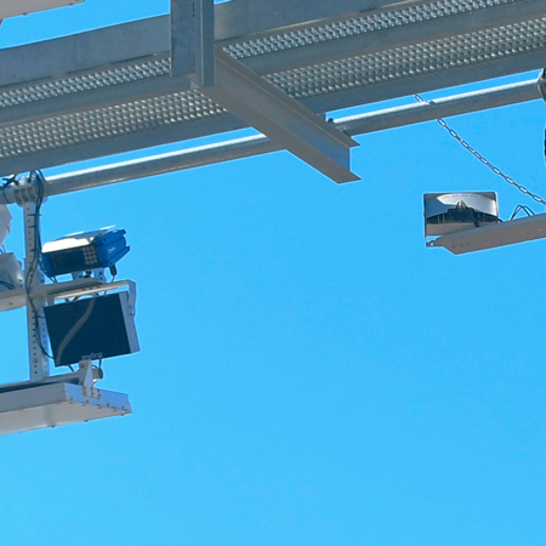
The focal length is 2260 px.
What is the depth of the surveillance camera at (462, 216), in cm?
698.4
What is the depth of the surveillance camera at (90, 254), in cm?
773.0
